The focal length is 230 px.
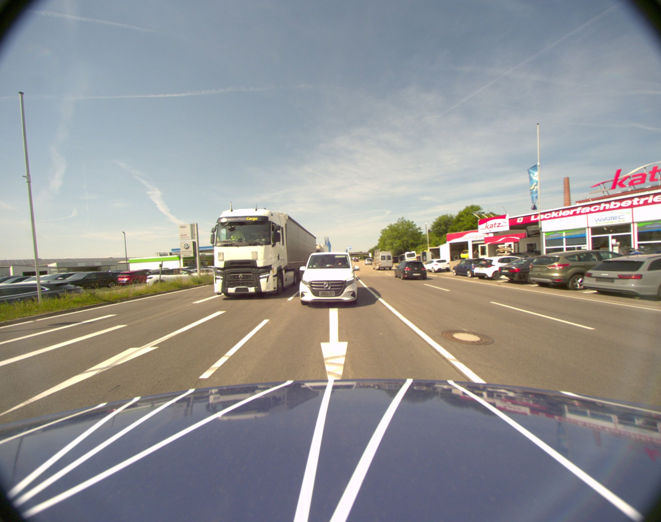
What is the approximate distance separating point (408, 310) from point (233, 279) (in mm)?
6609

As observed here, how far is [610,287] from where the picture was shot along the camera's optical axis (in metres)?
7.96

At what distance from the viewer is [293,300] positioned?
9763 mm

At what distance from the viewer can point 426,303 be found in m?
8.25

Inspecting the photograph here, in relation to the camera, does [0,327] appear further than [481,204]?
No

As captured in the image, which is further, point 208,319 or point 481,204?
point 481,204

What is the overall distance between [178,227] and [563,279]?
76.8ft

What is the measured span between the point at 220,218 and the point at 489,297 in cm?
1135

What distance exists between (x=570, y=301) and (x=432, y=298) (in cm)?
457

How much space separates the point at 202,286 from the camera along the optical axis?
15.6 metres

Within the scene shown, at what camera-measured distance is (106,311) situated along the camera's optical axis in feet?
28.2

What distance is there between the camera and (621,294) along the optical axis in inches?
302

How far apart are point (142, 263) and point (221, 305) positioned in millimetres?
57337

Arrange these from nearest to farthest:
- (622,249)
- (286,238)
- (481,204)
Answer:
(286,238), (622,249), (481,204)

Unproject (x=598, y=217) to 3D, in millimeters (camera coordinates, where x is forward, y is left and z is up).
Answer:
(16405, -18991, 3092)

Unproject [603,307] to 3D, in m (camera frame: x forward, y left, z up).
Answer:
(7.26, -8.61, -1.46)

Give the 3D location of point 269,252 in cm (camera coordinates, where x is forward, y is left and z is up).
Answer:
(933, 245, 34)

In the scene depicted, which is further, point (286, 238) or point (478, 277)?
point (478, 277)

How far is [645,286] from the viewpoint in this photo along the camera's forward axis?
24.1 feet

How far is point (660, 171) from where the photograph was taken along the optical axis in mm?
17407

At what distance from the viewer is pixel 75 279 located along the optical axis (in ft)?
63.1

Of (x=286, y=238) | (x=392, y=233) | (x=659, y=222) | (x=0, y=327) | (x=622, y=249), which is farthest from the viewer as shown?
(x=392, y=233)

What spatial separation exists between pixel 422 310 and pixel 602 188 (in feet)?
85.2
